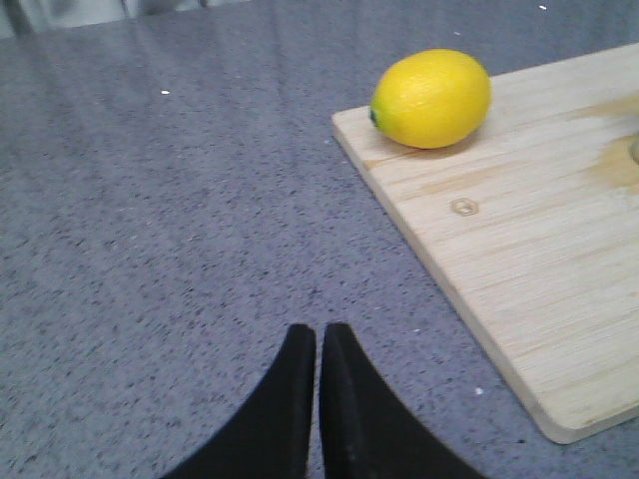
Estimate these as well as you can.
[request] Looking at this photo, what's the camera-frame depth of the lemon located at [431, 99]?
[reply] 31.1cm
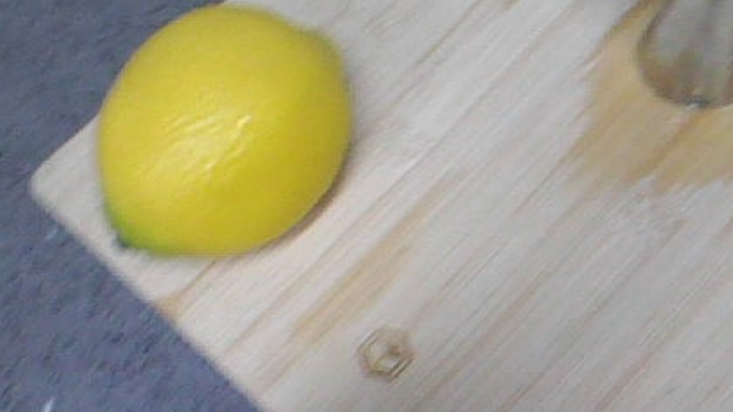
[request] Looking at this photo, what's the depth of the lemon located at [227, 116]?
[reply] 22.9cm
